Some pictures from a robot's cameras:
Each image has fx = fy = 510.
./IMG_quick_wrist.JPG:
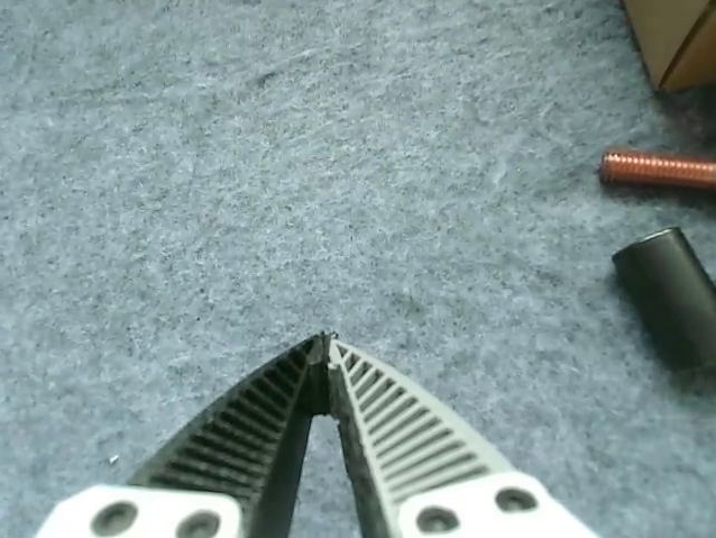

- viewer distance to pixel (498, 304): 146 mm
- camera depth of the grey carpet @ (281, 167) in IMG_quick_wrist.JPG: 172 mm
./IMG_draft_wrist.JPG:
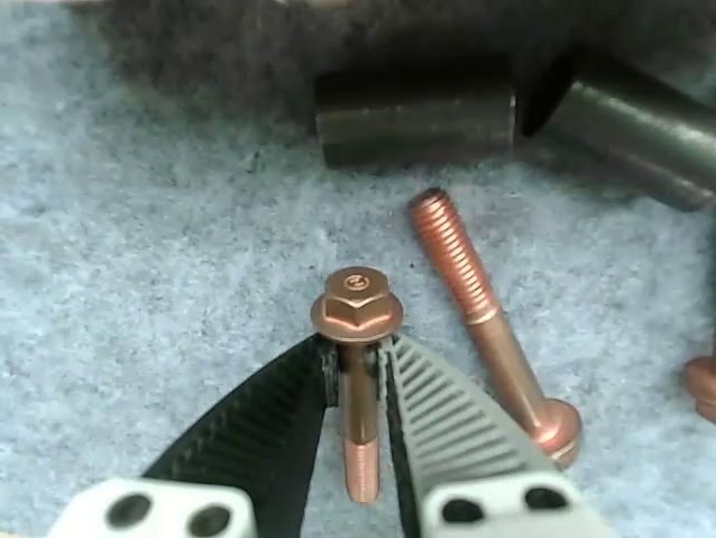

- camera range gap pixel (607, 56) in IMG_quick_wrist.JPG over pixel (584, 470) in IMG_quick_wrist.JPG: 24 mm
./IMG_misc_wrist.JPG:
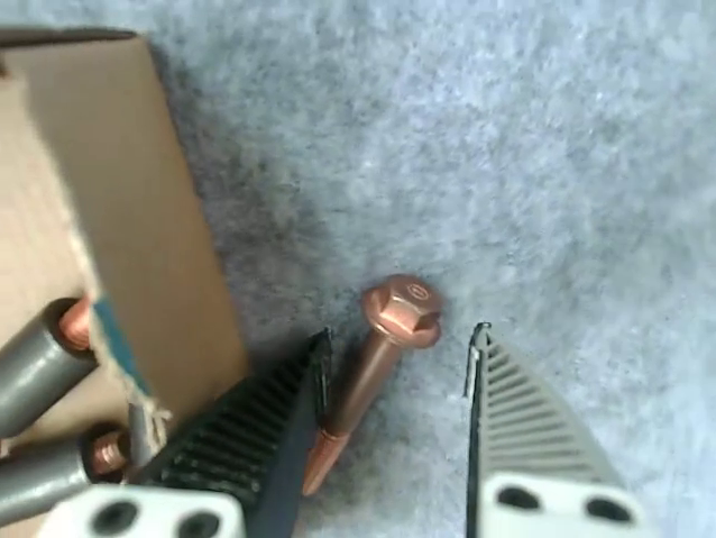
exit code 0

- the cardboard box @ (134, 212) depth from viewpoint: 86 mm
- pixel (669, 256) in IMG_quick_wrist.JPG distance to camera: 126 mm
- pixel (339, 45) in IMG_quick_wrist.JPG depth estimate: 179 mm
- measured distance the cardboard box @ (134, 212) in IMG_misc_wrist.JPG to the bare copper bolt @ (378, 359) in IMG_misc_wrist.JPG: 65 mm
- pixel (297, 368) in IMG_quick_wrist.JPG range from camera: 116 mm
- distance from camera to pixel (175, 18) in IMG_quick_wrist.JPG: 198 mm
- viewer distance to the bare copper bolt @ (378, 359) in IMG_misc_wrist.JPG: 123 mm
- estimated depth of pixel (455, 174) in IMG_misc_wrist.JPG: 111 mm
